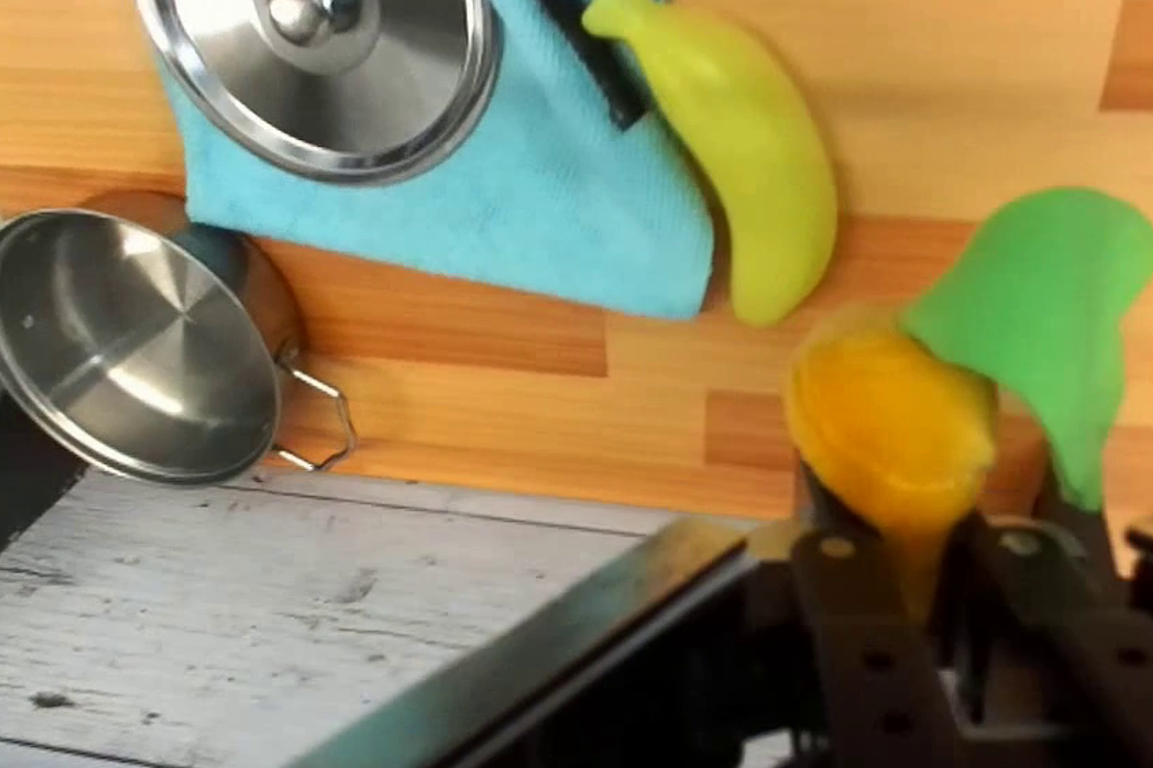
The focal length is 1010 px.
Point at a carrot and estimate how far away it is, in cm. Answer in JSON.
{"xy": [893, 415], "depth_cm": 13.7}
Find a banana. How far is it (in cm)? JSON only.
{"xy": [766, 160], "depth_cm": 24.5}
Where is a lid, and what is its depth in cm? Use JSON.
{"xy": [301, 91], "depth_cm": 26.9}
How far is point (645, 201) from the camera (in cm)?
25.9
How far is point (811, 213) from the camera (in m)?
0.254
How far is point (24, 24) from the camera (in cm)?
28.6
